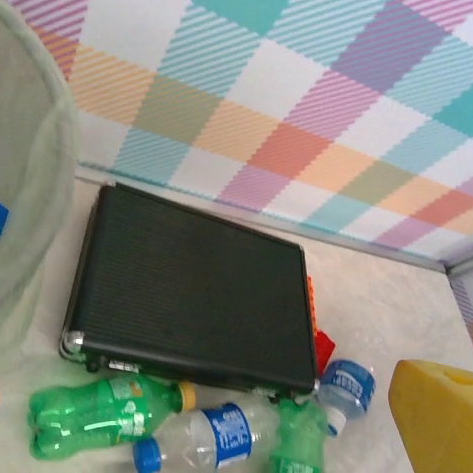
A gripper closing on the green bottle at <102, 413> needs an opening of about 2 in.
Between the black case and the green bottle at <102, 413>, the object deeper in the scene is the black case.
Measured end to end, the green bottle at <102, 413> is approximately 6 in.
